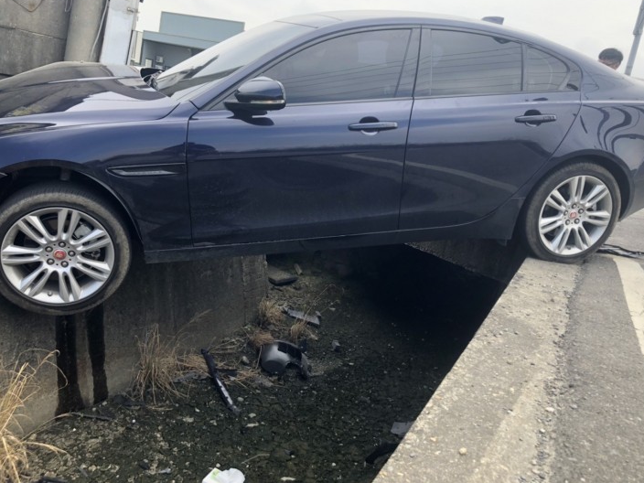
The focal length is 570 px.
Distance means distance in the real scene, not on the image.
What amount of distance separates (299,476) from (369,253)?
3785mm

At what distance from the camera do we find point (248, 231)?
344 cm

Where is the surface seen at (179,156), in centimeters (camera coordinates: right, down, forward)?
(-79, -47, 316)

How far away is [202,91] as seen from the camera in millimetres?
3267

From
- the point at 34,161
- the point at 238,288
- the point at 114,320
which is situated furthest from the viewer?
the point at 238,288

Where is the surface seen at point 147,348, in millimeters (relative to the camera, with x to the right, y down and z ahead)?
(-1292, 790, 4240)

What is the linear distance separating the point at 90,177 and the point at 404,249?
4.66m

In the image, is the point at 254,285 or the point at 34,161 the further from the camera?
the point at 254,285

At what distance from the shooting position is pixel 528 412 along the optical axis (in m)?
2.57

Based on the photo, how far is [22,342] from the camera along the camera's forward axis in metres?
3.53

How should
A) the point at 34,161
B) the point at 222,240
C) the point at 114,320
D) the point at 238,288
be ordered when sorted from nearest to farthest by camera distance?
1. the point at 34,161
2. the point at 222,240
3. the point at 114,320
4. the point at 238,288

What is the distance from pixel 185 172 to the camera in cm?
319

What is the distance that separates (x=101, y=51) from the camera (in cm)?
851

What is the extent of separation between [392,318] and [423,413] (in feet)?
11.7

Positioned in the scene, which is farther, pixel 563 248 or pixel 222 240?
pixel 563 248

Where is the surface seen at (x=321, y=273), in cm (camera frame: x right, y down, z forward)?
(-1, 38, 676)

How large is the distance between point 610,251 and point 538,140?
5.99ft

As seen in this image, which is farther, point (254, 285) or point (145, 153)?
point (254, 285)

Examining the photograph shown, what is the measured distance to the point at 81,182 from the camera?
10.3ft

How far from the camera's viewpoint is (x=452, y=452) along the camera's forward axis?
7.49ft

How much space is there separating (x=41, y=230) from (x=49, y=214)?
9 centimetres

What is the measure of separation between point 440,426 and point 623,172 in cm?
282

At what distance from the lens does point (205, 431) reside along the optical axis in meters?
3.95
